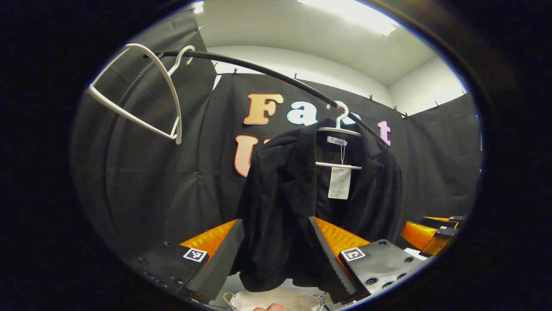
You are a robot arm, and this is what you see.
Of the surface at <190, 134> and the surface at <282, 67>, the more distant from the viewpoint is the surface at <282, 67>.
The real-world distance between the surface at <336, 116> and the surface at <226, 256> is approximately 116.6 cm.
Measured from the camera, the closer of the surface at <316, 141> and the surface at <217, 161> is the surface at <316, 141>.
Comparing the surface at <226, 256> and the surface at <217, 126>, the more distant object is the surface at <217, 126>.
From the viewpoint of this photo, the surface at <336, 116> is 100.2 cm away.
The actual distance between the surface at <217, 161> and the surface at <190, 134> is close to 30.0 cm.
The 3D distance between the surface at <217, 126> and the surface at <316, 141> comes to 88.8 cm.
